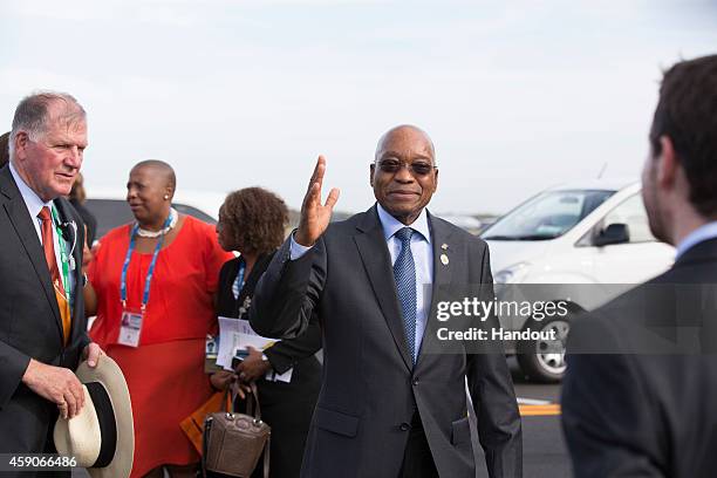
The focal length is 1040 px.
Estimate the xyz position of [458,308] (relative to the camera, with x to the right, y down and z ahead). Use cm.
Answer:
(35, 24, 359)

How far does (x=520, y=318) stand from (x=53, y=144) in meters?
7.83

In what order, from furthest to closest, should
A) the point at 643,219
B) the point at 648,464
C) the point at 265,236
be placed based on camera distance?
1. the point at 643,219
2. the point at 265,236
3. the point at 648,464

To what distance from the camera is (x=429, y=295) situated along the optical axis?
143 inches

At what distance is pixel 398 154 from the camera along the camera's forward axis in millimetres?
3783

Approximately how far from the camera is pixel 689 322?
5.53ft

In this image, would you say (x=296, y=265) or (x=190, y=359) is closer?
(x=296, y=265)

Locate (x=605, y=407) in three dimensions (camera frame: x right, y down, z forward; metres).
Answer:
(0.37, 0.25, 1.54)

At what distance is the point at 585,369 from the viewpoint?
1588 mm

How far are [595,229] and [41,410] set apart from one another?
792cm

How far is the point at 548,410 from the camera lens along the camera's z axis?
9.28m

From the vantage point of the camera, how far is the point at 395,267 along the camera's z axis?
367 centimetres

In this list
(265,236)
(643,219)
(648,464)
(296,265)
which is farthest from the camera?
(643,219)

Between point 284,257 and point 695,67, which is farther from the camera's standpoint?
point 284,257

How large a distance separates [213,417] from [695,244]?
3.59 meters

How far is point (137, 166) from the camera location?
5.77 meters

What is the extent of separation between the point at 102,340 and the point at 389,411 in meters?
2.35

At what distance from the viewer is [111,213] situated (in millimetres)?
11562

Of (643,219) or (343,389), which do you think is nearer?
(343,389)

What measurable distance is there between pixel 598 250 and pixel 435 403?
7.39 m

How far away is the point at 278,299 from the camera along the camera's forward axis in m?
3.43

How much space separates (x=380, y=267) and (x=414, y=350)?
12.4 inches

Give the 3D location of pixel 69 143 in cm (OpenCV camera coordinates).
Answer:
(-105, -35, 375)
